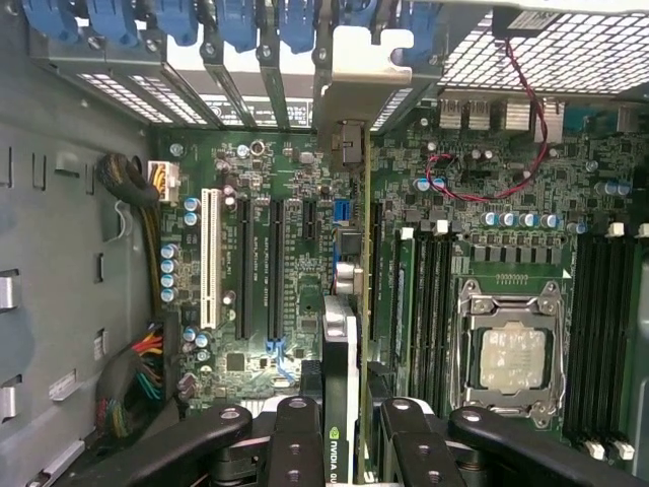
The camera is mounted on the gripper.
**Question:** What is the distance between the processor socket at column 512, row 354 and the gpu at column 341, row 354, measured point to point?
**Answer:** 18.4 cm

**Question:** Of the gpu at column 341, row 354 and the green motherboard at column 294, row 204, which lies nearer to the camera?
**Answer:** The gpu

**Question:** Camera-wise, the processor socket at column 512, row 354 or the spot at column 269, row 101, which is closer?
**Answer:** The spot at column 269, row 101

